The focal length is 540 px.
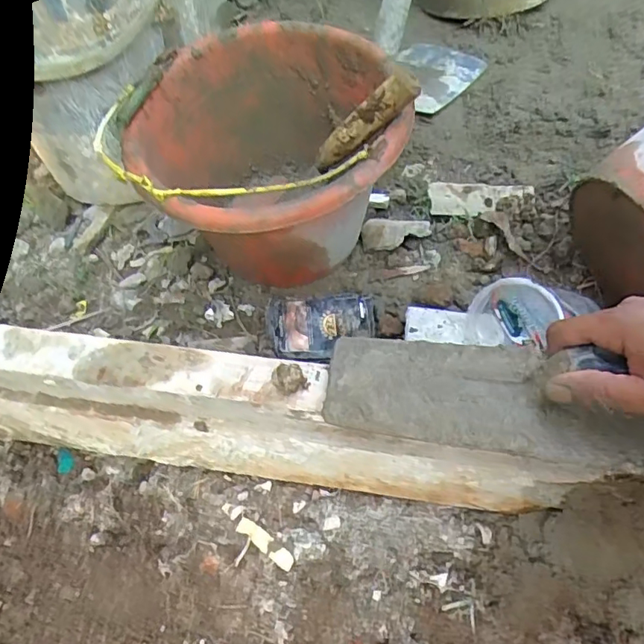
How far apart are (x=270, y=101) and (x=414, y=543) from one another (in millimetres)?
555

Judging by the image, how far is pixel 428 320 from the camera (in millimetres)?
567

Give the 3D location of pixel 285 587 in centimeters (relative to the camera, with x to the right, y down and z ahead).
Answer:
(-3.2, 23.8, 48.3)

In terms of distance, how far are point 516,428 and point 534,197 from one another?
1.461 feet

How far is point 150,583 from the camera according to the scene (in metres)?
0.50

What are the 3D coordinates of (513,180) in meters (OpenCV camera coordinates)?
(0.265, -0.195, 0.744)

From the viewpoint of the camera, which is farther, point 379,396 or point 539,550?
point 539,550

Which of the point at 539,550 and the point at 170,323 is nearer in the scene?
the point at 539,550

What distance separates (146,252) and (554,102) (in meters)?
0.70

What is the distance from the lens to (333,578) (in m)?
0.46

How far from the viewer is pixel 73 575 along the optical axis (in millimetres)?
504

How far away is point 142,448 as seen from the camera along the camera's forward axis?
1.584 feet

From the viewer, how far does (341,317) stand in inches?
23.06

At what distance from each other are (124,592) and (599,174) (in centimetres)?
59.3

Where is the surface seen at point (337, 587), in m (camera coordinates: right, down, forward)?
(0.013, 0.228, 0.463)

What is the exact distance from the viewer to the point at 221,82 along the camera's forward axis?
662 mm

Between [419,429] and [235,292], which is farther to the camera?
[235,292]

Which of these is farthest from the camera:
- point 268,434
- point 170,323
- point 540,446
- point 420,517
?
point 170,323

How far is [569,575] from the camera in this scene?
434 mm

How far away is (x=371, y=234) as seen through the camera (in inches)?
27.72

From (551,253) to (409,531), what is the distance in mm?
374

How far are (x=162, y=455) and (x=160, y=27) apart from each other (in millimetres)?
496

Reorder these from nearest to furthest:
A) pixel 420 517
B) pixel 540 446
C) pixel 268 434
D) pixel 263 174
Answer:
pixel 540 446 → pixel 268 434 → pixel 420 517 → pixel 263 174
